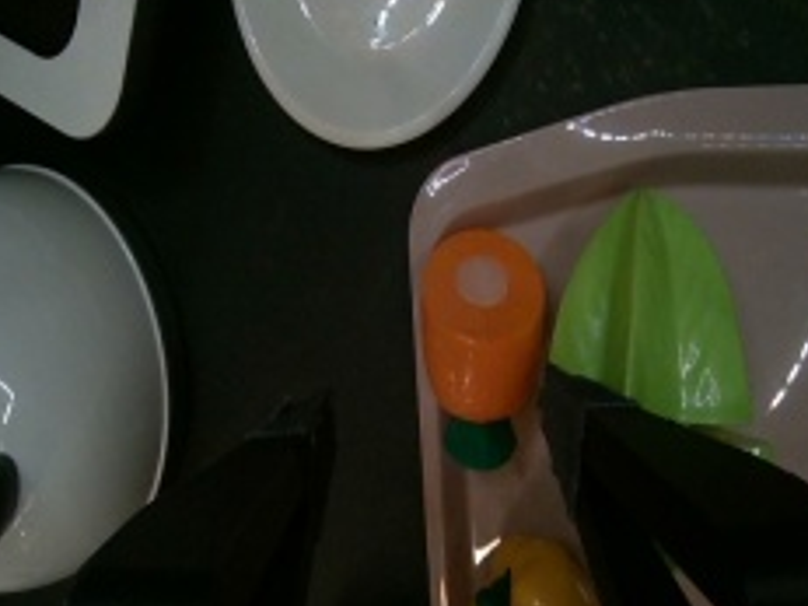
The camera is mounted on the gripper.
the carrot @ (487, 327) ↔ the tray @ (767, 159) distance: 8.1 centimeters.
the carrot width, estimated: 3.3 centimeters.
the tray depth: 14.4 centimeters.
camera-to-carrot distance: 15.0 centimeters.
